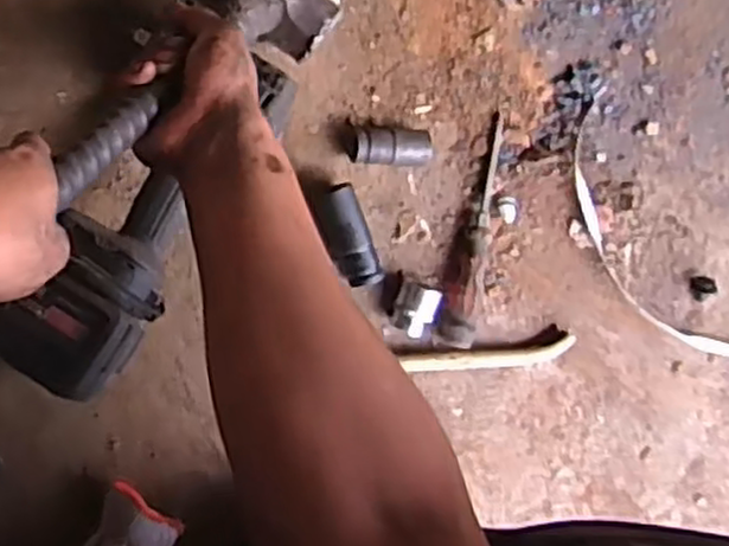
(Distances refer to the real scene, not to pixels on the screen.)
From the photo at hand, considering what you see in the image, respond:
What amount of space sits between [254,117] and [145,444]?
12.13 inches

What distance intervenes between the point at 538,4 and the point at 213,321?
439 mm

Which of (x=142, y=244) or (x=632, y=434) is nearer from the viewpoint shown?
(x=142, y=244)

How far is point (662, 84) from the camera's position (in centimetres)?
77.1

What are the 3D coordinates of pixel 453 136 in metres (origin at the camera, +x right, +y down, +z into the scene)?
(0.067, -0.112, 0.720)

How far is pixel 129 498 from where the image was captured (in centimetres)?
64.2

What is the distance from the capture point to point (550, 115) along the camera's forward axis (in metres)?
0.740

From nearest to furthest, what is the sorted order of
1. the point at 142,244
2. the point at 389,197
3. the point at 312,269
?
the point at 312,269, the point at 142,244, the point at 389,197

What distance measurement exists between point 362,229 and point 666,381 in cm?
29.6

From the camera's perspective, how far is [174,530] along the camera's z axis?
656mm

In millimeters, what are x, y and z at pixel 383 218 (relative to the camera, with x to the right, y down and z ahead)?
(11, -45, 709)

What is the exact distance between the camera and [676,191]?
78.4cm

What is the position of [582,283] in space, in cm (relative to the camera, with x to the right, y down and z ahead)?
(17.0, 0.5, 76.8)

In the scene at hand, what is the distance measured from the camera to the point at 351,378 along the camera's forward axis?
16.08 inches

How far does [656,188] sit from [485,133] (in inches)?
5.99

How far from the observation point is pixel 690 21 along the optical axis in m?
0.777

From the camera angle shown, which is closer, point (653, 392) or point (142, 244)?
point (142, 244)

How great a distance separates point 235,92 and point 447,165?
0.278 metres

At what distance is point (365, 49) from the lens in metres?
0.687

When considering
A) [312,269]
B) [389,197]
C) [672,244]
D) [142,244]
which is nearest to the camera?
[312,269]

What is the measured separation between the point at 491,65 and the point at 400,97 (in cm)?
8.1

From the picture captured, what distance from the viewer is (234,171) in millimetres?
462
